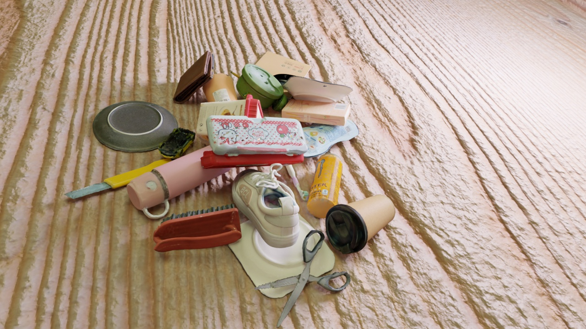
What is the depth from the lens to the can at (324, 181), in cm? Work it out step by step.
Edges: (334, 154), (318, 218)
Physical span across the view ≈ 13.6 cm
Apparent span = √((334 - 318)² + (218 - 154)²) = 66 px
Focal length ≈ 420 px
Depth = focal length × physical span / apparent span = 420 × 13.6 / 66 = 86.5 cm
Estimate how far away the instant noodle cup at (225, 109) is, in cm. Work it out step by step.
Edges: (195, 132), (259, 100)
Physical span across the view ≈ 15.3 cm
Apparent span = √((259 - 195)² + (132 - 100)²) = 72 px
Depth = focal length × physical span / apparent span = 420 × 15.3 / 72 = 89.2 cm
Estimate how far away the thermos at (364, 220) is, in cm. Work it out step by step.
Edges: (325, 232), (395, 215)
Physical span across the view ≈ 13.5 cm
Apparent span = √((395 - 325)² + (232 - 215)²) = 72 px
Depth = focal length × physical span / apparent span = 420 × 13.5 / 72 = 78.8 cm
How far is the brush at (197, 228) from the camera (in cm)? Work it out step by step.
Edges: (153, 238), (239, 222)
Physical span across the view ≈ 14.8 cm
Apparent span = √((239 - 153)² + (238 - 222)²) = 87 px
Depth = focal length × physical span / apparent span = 420 × 14.8 / 87 = 71.4 cm
